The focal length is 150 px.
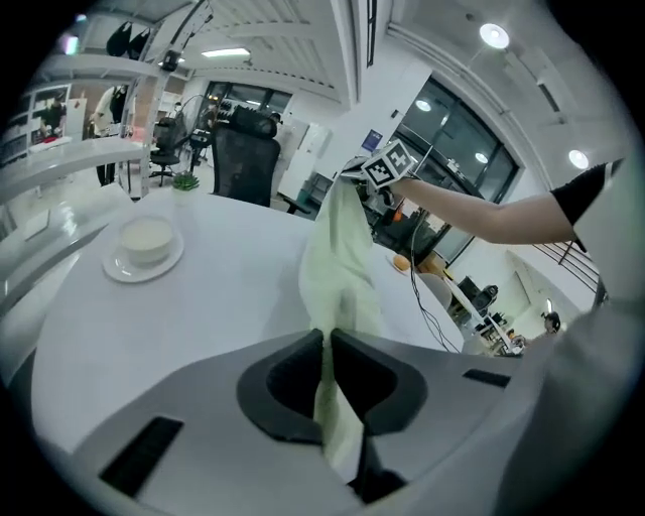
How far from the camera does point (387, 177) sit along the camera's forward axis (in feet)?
0.95

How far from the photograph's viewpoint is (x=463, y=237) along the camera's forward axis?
10.933ft

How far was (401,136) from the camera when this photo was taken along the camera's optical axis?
8.648 feet

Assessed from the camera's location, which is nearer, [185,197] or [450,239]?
[185,197]

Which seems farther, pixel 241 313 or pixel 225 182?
pixel 225 182

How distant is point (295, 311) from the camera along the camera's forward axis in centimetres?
25.6

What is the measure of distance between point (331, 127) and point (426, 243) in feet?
12.09

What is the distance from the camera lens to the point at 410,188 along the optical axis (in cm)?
29.9

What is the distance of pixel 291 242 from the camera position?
0.42 m

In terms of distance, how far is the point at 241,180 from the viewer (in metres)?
0.90

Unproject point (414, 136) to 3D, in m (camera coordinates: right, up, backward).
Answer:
(2.053, 2.690, -2.561)

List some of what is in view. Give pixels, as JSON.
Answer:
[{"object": "cloth", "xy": [342, 258]}]

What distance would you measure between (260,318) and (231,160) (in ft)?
3.37

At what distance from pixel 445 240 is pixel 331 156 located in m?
3.66

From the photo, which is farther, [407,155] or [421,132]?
[421,132]

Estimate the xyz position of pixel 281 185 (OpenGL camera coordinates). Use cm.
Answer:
(-88.6, 152.7, -304.7)

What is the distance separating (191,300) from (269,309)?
0.12m

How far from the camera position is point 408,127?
8.264ft
